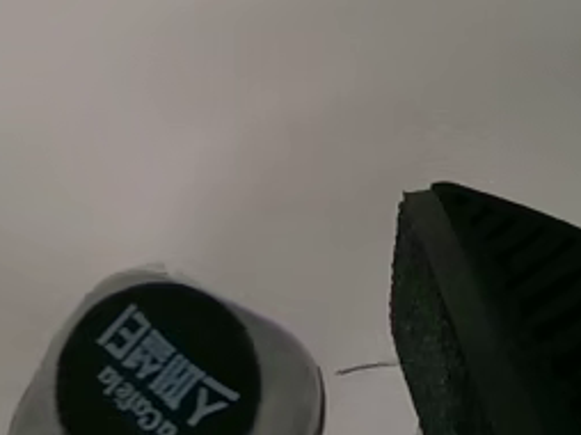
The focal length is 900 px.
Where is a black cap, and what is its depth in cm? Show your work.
Pixel: (156, 365)
Endpoints: (56, 385), (259, 385)
Span in pixels = 259 - 56 = 203 px
Physical span ≈ 3.7 cm
Distance from the camera = focal length × physical span / span in pixels = 900 × 3.7 / 203 = 16.4 cm
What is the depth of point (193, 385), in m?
0.16
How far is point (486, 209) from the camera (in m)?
0.11
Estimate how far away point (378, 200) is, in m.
0.35
